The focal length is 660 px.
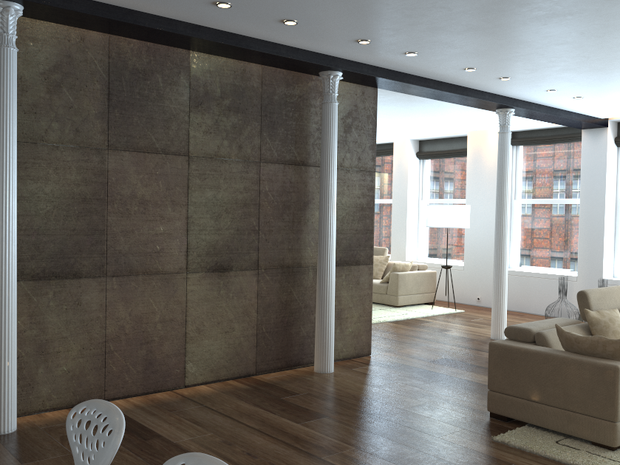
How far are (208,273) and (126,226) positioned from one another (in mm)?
874

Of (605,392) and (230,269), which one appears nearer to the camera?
(605,392)

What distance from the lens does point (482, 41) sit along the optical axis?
5.43 metres

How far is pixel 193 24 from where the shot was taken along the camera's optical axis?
513 centimetres

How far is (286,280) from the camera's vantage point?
20.9 ft

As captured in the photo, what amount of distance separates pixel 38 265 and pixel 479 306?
322 inches

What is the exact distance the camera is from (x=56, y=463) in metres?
3.94

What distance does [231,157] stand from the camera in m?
5.90

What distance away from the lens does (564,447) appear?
4345mm

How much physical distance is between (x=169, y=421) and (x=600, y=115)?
7371mm

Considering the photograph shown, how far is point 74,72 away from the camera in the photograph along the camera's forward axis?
195 inches

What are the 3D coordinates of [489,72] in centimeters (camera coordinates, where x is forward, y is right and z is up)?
(658, 180, 161)

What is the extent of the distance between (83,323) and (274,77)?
281 cm

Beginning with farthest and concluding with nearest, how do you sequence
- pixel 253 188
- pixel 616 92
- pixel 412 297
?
1. pixel 412 297
2. pixel 616 92
3. pixel 253 188

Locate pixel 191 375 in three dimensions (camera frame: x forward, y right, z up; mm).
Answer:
(5712, -1036, -1249)

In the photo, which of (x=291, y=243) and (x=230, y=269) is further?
(x=291, y=243)

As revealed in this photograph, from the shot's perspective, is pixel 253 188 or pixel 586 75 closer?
pixel 253 188

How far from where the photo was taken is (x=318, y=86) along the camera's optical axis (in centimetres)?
654

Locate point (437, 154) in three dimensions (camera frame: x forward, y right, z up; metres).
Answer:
(12.24, 2.39, 1.45)

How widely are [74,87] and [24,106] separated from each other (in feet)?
1.32

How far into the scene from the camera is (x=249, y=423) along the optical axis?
476 centimetres

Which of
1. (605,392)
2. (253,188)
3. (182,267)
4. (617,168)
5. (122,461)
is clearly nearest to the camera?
(122,461)

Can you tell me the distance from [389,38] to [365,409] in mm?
3018
